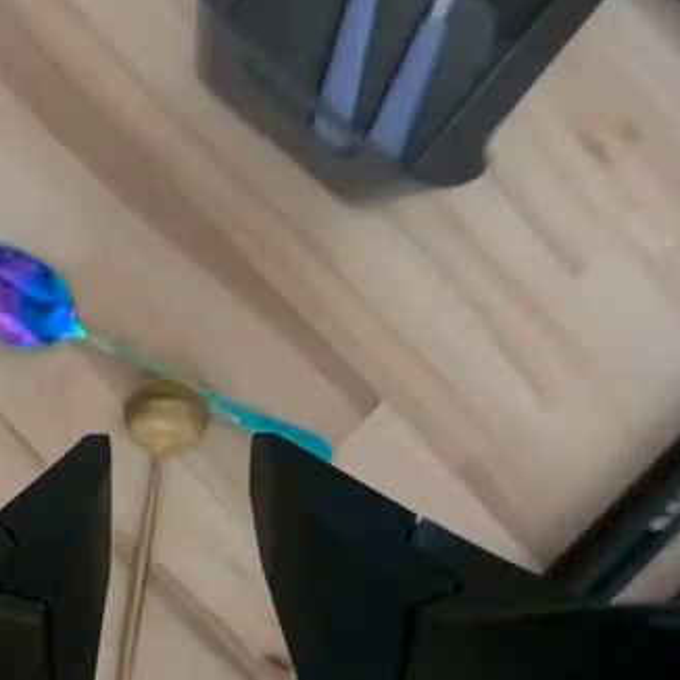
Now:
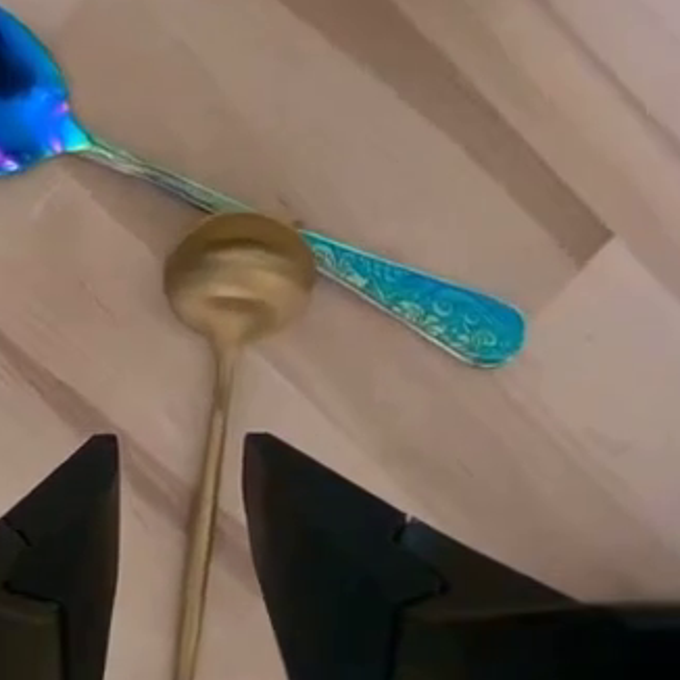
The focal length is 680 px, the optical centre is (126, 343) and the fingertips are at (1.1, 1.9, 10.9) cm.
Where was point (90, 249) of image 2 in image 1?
[82, 395]
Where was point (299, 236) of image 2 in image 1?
[199, 394]
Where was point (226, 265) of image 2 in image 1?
[159, 408]
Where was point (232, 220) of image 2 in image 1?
[164, 383]
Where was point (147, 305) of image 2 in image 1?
[114, 429]
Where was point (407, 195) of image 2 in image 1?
[265, 371]
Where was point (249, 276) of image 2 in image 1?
[172, 415]
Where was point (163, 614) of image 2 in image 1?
[113, 631]
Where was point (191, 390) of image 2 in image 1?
[137, 481]
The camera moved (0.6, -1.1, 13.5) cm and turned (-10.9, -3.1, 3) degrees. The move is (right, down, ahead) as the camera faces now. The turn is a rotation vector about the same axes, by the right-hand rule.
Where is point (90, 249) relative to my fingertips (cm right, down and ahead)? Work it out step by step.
Match in image 1: (82, 395)
Lens distortion: small
Corrected for the turn = (82, 395) rotated by (10.9, 3.1, -3) degrees = (118, 267)
Disparity in x = 118 − 90 = 28 px
Pixels from centre = 118 − 126 = -8 px
Depth = (focal length × move right − pixels from centre × move ahead) ÷ disparity = (680 × 0.6 − (-8) × 13.5) ÷ 28 = (408 − (-108)) ÷ 28 = 516 ÷ 28 = 18.4 cm
Right of the camera = (x − centre x) × depth ÷ focal length = (90 − 126) × 18.4 ÷ 680 = -1.0 cm
Down from the camera = (y − centre y) × depth ÷ focal length = (249 − 343) × 18.4 ÷ 680 = -2.5 cm
From the fingertips = (right, down, depth) − fingertips = (-1.0, -2.5, 18.4) − (1.1, 1.9, 10.9) = (-2.1, -4.4, 7.5) cm
Between the fingers? no
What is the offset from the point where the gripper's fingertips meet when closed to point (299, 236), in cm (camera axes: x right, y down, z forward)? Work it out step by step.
Match in image 1: (199, 394)
Lens distortion: small
Corrected for the turn = (199, 394) rotated by (10.9, 3.1, -3) degrees = (236, 259)
Disparity in x = 236 − 299 = -63 px
Pixels from centre = 236 − 126 = 110 px
Depth = (focal length × move right − pixels from centre × move ahead) ÷ disparity = (680 × 0.6 − 110 × 13.5) ÷ (-63) = (408 − 1485) ÷ (-63) = -1077 ÷ (-63) = 17.1 cm
Right of the camera = (x − centre x) × depth ÷ focal length = (299 − 126) × 17.1 ÷ 680 = 4.4 cm
Down from the camera = (y − centre y) × depth ÷ focal length = (236 − 343) × 17.1 ÷ 680 = -2.7 cm
From the fingertips = (right, down, depth) − fingertips = (4.4, -2.7, 17.1) − (1.1, 1.9, 10.9) = (3.3, -4.6, 6.2) cm
Between the fingers? no
